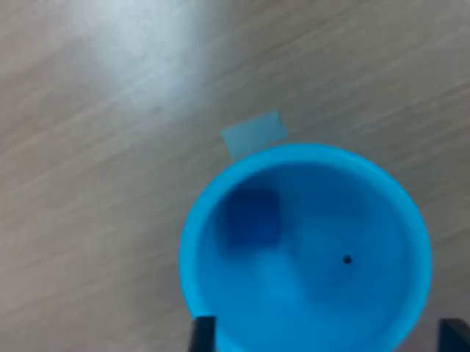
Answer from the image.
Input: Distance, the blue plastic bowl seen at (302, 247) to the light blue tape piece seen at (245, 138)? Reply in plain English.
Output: Around 6.9 centimetres.
